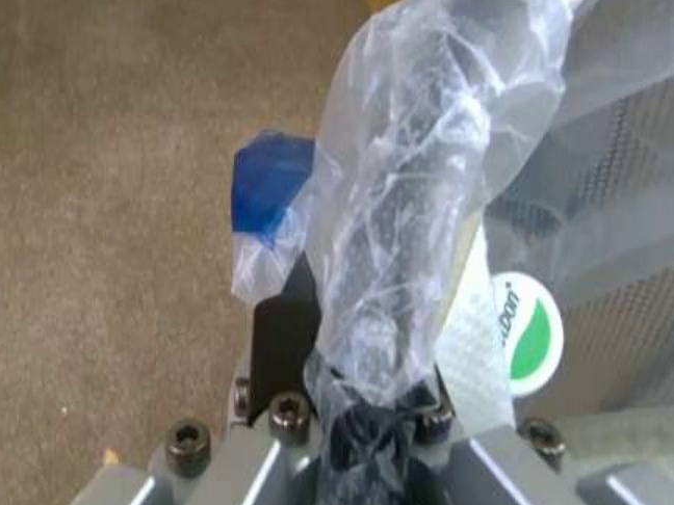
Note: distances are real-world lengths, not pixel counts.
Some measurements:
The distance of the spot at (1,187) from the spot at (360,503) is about 59.4 centimeters.
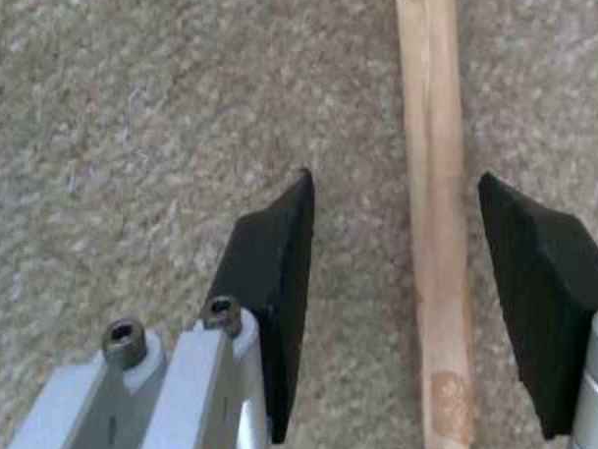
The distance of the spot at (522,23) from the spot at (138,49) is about 10.7 centimeters.
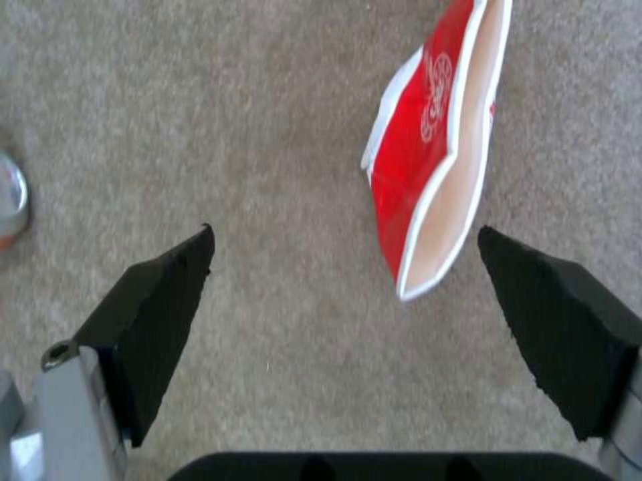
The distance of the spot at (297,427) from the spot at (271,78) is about 22.4 centimeters.
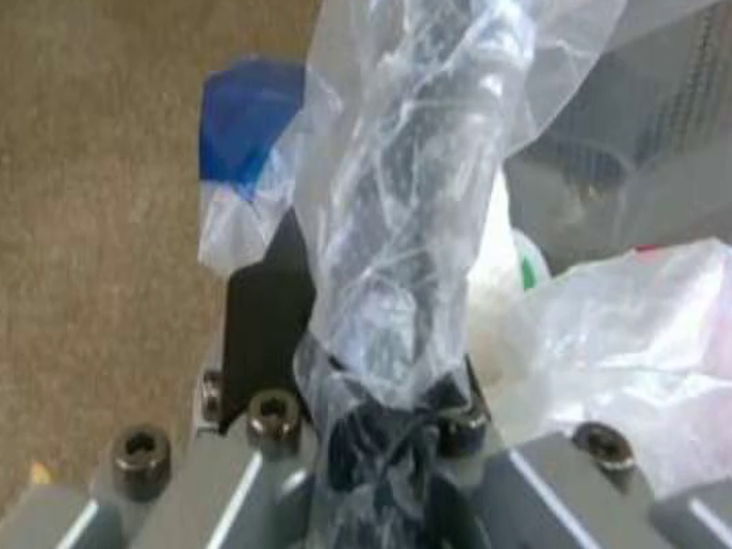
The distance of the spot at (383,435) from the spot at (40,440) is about 46.3 centimeters.
